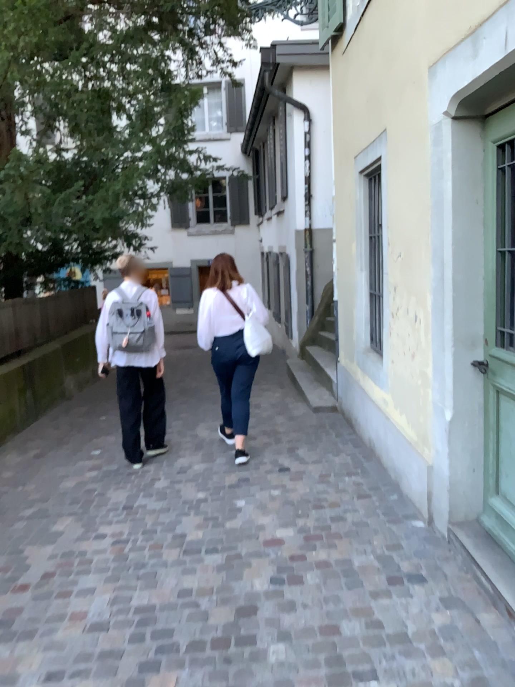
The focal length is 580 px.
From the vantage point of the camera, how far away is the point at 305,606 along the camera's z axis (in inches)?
99.5

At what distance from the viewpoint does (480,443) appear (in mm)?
2834

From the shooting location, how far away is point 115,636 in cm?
245

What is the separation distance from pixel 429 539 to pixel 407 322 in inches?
48.7

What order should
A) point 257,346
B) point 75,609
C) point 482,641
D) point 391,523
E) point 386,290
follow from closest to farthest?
point 482,641, point 75,609, point 391,523, point 386,290, point 257,346

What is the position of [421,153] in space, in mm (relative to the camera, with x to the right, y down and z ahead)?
(820, -911, 2863)

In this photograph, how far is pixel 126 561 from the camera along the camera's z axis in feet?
10.2

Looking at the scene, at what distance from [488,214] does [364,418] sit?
2503 mm

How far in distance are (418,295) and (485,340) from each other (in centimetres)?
56

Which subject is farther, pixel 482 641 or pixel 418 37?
pixel 418 37

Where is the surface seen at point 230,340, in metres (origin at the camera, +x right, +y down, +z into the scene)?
(-0.20, 0.04, 4.55)

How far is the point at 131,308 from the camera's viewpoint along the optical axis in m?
4.51

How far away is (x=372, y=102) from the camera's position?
3877mm

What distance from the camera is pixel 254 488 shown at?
13.1 feet

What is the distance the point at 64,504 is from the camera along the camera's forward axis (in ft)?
13.2

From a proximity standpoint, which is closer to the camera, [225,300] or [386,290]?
[386,290]

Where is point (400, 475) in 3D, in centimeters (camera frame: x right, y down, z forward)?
(93, 90, 374)

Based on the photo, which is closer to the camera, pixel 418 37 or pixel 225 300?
pixel 418 37

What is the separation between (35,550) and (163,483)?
43.3 inches

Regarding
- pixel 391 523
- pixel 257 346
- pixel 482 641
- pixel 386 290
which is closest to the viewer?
pixel 482 641

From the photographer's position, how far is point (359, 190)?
472cm

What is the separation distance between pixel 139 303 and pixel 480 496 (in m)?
2.80

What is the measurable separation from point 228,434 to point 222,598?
225cm
